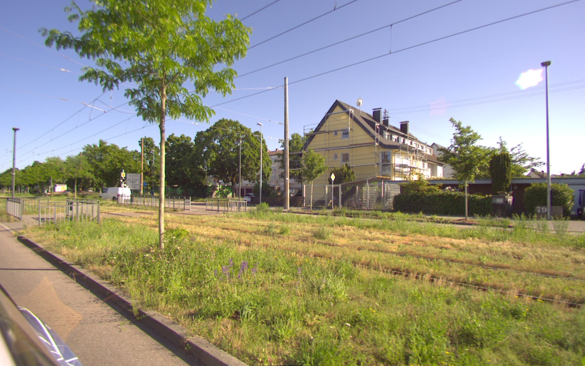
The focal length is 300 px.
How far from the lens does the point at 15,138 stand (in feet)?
54.3

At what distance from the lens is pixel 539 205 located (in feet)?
57.3

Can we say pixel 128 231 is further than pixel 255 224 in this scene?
No

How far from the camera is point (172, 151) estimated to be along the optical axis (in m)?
49.5

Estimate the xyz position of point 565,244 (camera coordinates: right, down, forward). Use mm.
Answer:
(6859, 1506, 7526)

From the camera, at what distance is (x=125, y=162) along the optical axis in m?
54.8

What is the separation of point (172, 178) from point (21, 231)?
42.1 metres

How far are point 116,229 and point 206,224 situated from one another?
323 centimetres

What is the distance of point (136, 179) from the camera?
49720 millimetres

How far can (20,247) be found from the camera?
752 cm

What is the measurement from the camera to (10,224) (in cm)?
1245

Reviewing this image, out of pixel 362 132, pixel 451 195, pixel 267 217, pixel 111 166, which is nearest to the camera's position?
pixel 267 217

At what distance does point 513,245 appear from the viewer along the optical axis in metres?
7.40

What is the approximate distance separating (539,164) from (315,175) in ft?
83.8

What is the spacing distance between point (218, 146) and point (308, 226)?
35.2 meters

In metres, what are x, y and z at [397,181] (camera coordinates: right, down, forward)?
(10.03, -0.07, 27.95)

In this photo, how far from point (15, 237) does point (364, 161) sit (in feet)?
95.2

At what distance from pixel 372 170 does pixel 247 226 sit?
925 inches

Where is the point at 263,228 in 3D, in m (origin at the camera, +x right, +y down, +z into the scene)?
(-0.84, 1.56, 10.54)

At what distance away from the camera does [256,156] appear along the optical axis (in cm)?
4543

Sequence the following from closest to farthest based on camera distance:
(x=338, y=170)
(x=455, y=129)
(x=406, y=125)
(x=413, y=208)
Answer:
(x=455, y=129)
(x=413, y=208)
(x=338, y=170)
(x=406, y=125)

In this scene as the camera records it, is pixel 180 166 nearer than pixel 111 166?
Yes

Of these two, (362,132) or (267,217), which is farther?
(362,132)
